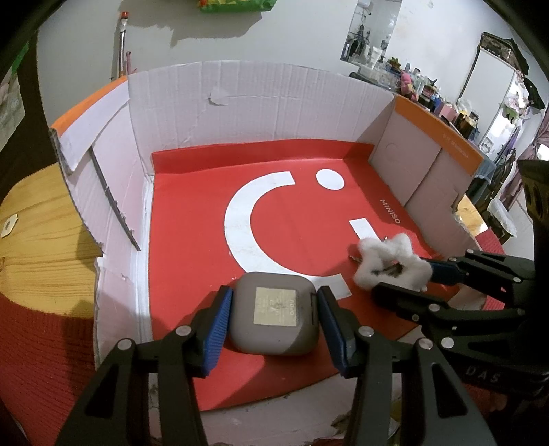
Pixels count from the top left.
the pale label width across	22 millimetres
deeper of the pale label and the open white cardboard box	the open white cardboard box
